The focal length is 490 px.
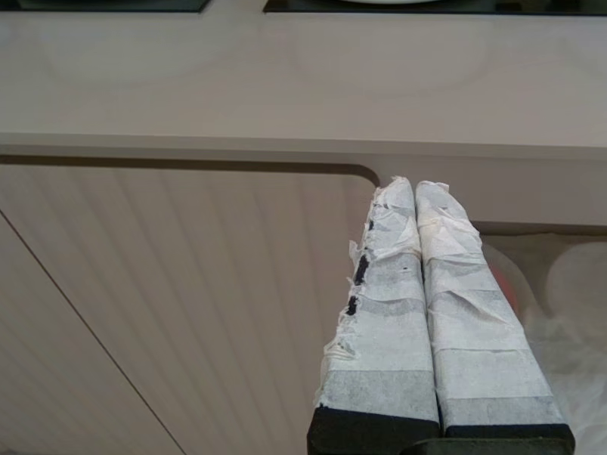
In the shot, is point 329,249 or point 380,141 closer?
point 380,141

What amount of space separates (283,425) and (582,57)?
0.704 m

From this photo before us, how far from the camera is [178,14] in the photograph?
0.655m

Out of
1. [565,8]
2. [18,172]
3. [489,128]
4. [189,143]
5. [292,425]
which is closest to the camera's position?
[489,128]

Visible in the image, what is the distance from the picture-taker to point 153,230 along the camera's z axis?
0.530 metres

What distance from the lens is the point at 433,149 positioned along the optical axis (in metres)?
0.414

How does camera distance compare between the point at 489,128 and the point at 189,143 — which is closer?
the point at 489,128

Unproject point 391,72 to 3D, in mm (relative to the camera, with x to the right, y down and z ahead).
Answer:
(92, -161, 502)

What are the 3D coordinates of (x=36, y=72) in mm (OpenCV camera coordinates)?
(-284, -168, 575)

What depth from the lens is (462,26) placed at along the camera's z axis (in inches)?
22.16

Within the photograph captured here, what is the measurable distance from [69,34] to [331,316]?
466 mm

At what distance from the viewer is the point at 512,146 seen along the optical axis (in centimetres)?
39.8

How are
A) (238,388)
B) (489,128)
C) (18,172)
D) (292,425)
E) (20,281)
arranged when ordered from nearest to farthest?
(489,128), (18,172), (20,281), (238,388), (292,425)

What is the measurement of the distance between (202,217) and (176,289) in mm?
132

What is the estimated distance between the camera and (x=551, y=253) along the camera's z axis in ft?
2.757

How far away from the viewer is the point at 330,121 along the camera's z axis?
1.466 feet

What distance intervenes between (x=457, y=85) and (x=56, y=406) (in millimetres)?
836

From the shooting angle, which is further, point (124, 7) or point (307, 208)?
point (124, 7)

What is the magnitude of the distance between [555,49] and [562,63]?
0.029 meters

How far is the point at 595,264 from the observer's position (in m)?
0.797

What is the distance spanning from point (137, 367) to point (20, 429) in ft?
1.393

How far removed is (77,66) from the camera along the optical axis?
57.5 centimetres

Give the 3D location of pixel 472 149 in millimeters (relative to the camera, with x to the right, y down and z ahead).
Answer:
(145, -67, 407)
